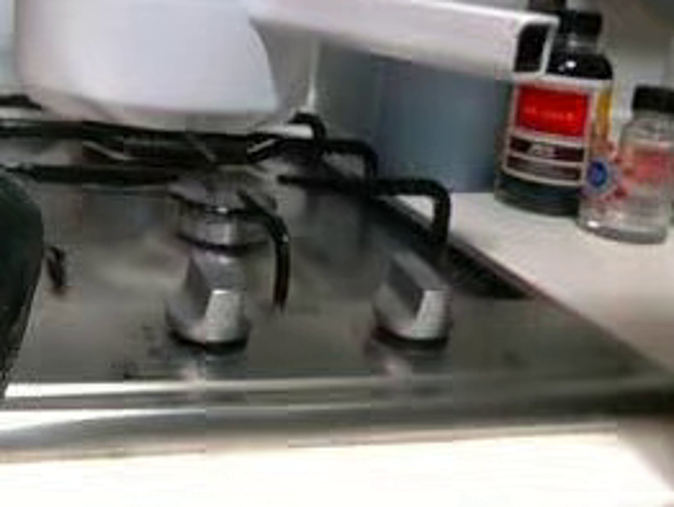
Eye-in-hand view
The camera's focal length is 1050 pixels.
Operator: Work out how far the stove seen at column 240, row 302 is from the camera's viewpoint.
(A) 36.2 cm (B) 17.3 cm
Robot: (A)
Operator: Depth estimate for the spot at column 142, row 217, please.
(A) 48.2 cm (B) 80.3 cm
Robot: (A)
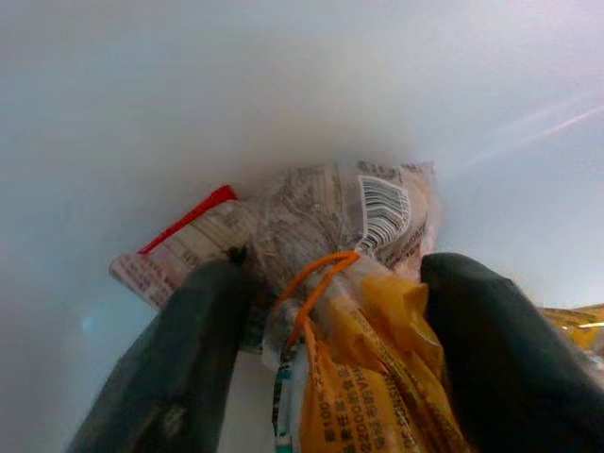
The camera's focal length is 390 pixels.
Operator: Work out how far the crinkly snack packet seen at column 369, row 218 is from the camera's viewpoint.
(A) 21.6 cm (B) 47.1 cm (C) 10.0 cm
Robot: (C)
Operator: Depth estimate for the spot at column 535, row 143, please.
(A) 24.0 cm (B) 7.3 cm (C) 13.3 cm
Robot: (C)
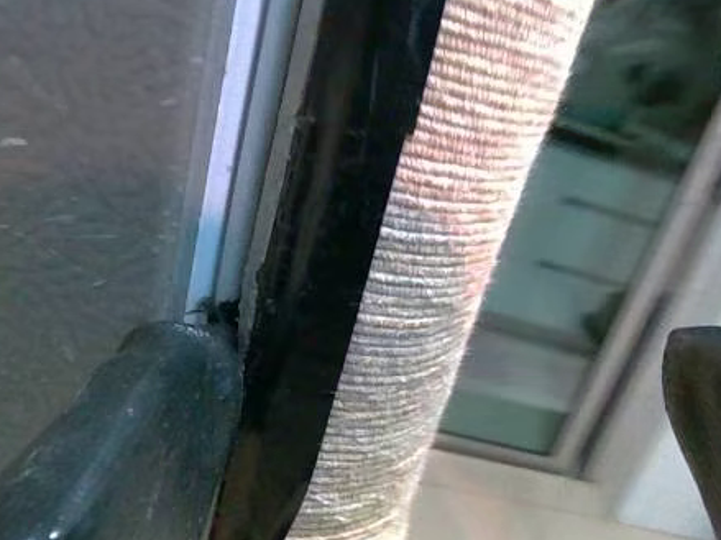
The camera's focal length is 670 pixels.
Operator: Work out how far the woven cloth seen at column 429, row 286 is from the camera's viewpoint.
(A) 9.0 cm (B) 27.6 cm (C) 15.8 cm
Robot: (A)
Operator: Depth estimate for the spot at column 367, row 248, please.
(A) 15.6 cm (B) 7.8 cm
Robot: (B)
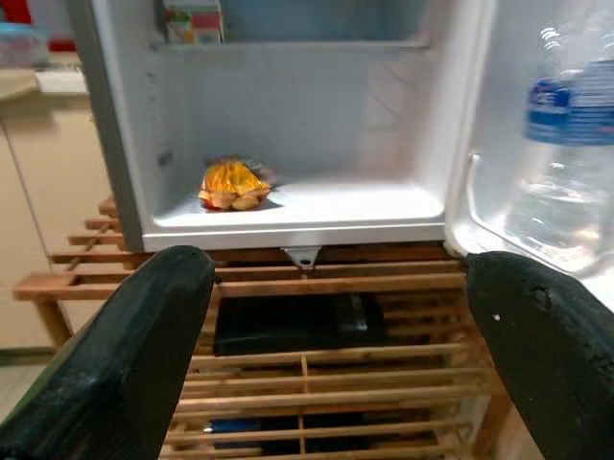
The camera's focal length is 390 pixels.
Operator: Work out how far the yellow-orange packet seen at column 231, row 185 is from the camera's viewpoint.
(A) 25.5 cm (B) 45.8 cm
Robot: (B)
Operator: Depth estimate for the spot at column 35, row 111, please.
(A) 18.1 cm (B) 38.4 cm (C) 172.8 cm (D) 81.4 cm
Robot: (D)
